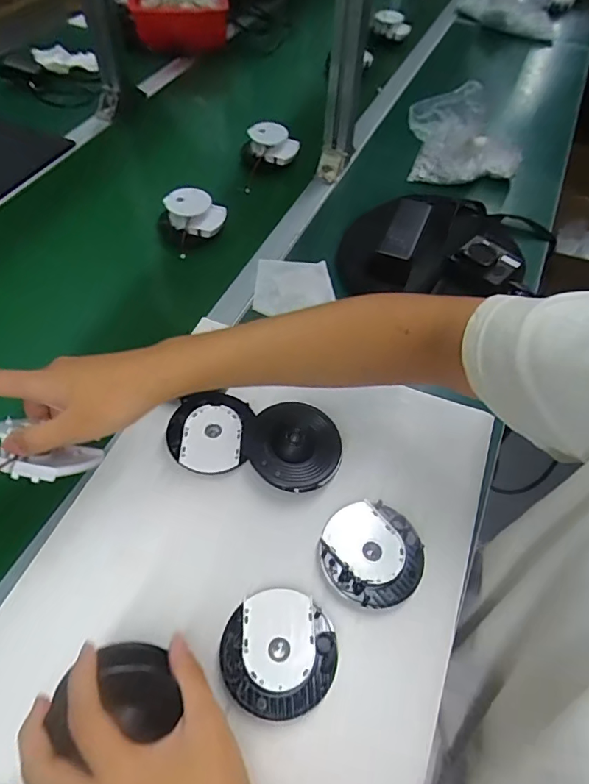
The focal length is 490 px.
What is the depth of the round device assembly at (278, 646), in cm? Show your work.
Edge pixels: (278, 588), (278, 721)
True size ≈ 11.5 cm
Size in pixels = 721 − 588 = 133 px
Distance from the camera = focal length × true size / size in pixels = 490 × 11.5 / 133 = 42.4 cm
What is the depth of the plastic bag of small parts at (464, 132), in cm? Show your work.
Edge pixels: (415, 158), (522, 158)
True size ≈ 17.3 cm
Size in pixels = 522 − 415 = 107 px
Distance from the camera = focal length × true size / size in pixels = 490 × 17.3 / 107 = 79.2 cm
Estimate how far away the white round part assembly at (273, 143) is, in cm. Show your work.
Edge pixels: (247, 143), (300, 143)
True size ≈ 8.9 cm
Size in pixels = 300 − 247 = 53 px
Distance from the camera = focal length × true size / size in pixels = 490 × 8.9 / 53 = 82.3 cm
